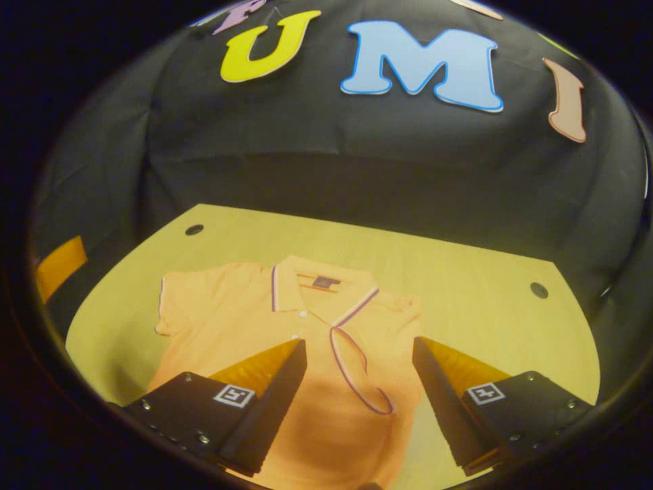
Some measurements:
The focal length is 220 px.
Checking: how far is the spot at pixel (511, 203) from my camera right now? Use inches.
I'd say 14.1 in.
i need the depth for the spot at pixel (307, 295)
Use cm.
It's roughly 32.7 cm from the lens.
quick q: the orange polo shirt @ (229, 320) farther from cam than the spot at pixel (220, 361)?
Yep
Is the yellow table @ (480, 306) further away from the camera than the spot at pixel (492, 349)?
Yep
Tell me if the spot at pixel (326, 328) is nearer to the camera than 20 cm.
Nope
